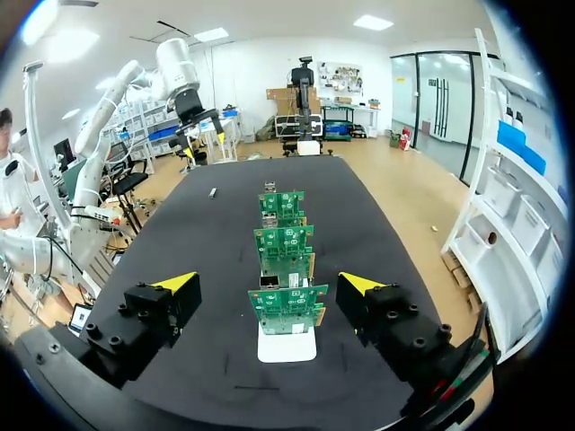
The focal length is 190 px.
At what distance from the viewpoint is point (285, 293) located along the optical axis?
14.0 centimetres

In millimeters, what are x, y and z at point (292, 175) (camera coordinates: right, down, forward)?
(57, -119, 654)

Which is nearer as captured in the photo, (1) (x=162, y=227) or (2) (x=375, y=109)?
(1) (x=162, y=227)

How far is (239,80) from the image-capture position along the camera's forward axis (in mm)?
3154

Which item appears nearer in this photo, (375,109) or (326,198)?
(326,198)

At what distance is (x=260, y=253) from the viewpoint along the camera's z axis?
0.22m

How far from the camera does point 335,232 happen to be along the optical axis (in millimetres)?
400

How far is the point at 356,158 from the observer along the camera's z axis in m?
2.74

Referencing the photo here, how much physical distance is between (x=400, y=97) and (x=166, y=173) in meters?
5.24

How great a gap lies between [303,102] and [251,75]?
210.0 cm

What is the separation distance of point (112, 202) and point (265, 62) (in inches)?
151.62

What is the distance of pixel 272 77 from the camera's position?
3.17 m

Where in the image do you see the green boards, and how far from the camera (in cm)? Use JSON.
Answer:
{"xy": [284, 243], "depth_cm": 21.1}

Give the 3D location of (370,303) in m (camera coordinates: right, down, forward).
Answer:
(0.041, 0.041, 0.067)

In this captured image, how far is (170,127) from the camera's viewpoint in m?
3.63

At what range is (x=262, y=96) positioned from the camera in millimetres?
3384

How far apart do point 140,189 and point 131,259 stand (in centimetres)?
298.3

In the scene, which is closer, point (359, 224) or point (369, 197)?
point (359, 224)
